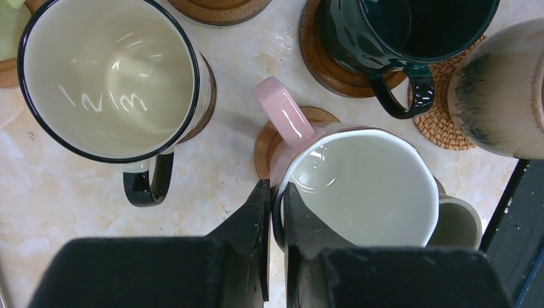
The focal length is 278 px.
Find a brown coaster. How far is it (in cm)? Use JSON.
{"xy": [264, 144], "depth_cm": 24.5}
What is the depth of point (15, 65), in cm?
21.1
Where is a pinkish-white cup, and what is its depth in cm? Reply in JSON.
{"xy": [362, 186], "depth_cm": 17.4}
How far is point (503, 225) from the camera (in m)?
0.291
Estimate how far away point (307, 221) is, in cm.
9.1
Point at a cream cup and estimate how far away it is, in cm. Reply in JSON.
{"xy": [109, 73], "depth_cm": 21.8}
